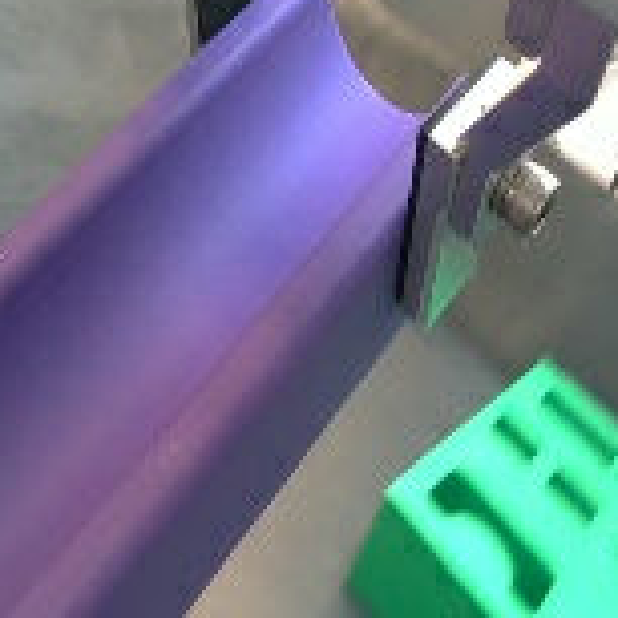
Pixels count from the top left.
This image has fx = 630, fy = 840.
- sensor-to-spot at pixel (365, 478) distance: 38 cm
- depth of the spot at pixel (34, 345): 16 cm
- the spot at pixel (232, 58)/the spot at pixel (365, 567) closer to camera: the spot at pixel (232, 58)
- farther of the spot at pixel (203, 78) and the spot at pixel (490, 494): the spot at pixel (490, 494)
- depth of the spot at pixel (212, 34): 21 cm
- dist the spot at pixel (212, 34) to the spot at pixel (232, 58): 2 cm
